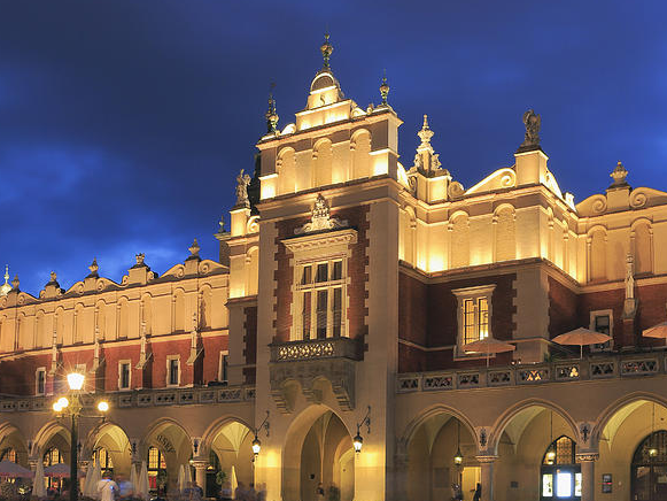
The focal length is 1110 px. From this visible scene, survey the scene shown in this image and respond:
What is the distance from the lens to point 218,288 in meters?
60.4

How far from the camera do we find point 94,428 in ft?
183

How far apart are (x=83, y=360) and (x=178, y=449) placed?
10277 millimetres

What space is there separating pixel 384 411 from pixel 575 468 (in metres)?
8.29

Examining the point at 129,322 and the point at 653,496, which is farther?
the point at 129,322

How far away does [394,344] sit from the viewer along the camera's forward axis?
46.1 metres

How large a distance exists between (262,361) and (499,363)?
413 inches

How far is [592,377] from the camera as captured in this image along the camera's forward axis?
4073 centimetres

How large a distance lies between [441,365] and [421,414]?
405 centimetres

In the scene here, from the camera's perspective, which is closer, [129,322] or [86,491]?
[86,491]

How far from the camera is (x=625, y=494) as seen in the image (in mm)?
44549

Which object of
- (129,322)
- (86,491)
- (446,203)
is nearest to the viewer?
(86,491)

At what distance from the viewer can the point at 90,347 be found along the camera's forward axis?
213 feet

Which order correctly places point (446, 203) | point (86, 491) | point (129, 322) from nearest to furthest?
point (86, 491) < point (446, 203) < point (129, 322)

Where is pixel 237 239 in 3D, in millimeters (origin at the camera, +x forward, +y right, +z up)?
(57497, -5004, 564)

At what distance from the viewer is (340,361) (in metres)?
45.6

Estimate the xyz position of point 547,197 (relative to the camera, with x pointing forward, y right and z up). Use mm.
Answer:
(47643, 9203, 2300)

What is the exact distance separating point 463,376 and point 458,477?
5.94 meters

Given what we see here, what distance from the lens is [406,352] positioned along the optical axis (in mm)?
47326

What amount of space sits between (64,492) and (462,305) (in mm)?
21305

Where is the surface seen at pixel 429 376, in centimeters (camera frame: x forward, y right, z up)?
(4500, 393, -512)

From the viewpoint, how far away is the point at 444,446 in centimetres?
4810
